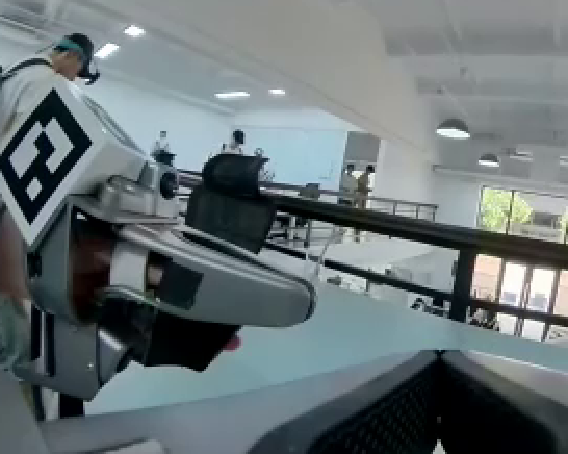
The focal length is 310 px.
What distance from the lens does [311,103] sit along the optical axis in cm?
497.4

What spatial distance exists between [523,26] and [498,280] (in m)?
5.728

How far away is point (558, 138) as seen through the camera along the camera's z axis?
4.196 meters

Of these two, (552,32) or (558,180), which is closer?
(552,32)

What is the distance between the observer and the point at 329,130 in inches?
232.12

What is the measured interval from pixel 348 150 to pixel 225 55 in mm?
2886

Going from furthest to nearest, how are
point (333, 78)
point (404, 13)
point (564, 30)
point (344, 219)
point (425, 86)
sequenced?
point (425, 86), point (333, 78), point (404, 13), point (564, 30), point (344, 219)

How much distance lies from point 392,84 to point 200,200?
16.540 feet

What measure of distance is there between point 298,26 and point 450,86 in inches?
119.88

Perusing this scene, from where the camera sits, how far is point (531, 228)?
15.208 ft

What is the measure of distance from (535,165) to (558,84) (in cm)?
172.3

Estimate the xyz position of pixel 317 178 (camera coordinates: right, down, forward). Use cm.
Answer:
(58.8, -90.7, 596.7)

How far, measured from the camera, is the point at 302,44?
415.9 cm

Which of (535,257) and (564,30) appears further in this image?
(564,30)

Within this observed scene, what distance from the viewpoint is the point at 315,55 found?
432.6 centimetres

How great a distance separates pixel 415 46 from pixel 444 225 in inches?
189.61

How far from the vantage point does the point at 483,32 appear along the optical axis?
3445mm

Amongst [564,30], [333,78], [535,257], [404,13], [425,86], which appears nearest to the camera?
[535,257]

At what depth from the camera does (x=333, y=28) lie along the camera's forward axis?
4237mm

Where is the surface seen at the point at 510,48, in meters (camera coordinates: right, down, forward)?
(3.048, -2.679, 3.289)

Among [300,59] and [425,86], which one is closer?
[300,59]

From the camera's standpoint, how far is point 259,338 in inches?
28.22

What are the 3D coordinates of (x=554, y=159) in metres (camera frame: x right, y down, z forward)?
(4.939, -1.276, 4.278)
